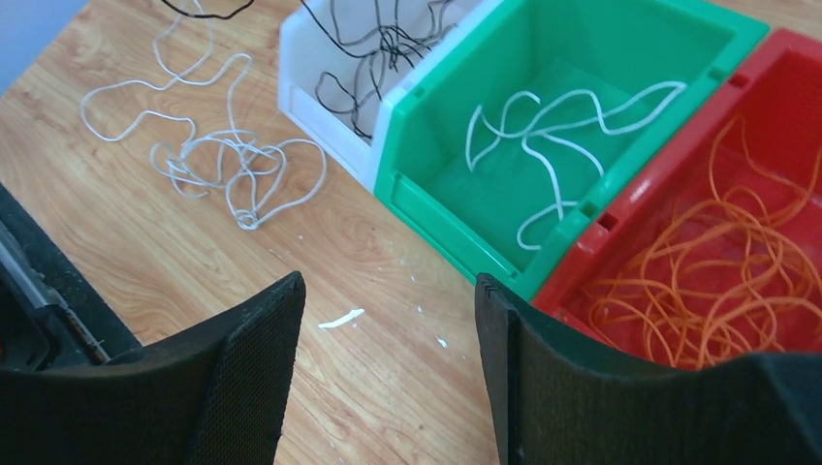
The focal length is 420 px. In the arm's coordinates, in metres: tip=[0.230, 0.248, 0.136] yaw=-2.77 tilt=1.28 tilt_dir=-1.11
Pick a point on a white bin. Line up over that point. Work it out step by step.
White bin: pixel (312, 55)
Spot straight below the gripper: (451, 337)
Error right in the picture ~ -0.087 m
Error up in the picture ~ 0.200 m
Picture right, in the arm's axes = (cos(yaw), sin(yaw)) = (cos(-2.77), sin(-2.77)) = (-0.932, -0.363)
Picture up, in the arm's axes = (-sin(yaw), cos(yaw)) = (0.363, -0.932)
Move = error right * picture right + error up * picture up = -0.087 * (-0.932, -0.363) + 0.200 * (0.363, -0.932) = (0.154, -0.155) m
New position = tip + move = (0.230, 0.248) + (0.154, -0.155) = (0.384, 0.093) m
Distance to move = sqrt(0.154**2 + (-0.155)**2) = 0.218 m
Lined up already (within 0.02 m)? 0.218 >= 0.02, so no
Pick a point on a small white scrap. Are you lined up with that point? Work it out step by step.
Small white scrap: pixel (355, 312)
Spot straight below the gripper: (451, 337)
Error right in the picture ~ -0.066 m
Error up in the picture ~ 0.019 m
Picture right, in the arm's axes = (cos(yaw), sin(yaw)) = (cos(-2.77), sin(-2.77)) = (-0.932, -0.363)
Picture up, in the arm's axes = (-sin(yaw), cos(yaw)) = (0.363, -0.932)
Move = error right * picture right + error up * picture up = -0.066 * (-0.932, -0.363) + 0.019 * (0.363, -0.932) = (0.068, 0.006) m
New position = tip + move = (0.230, 0.248) + (0.068, 0.006) = (0.298, 0.254) m
Distance to move = sqrt(0.068**2 + 0.006**2) = 0.068 m
Lined up (within 0.02 m)? 0.068 >= 0.02, so no
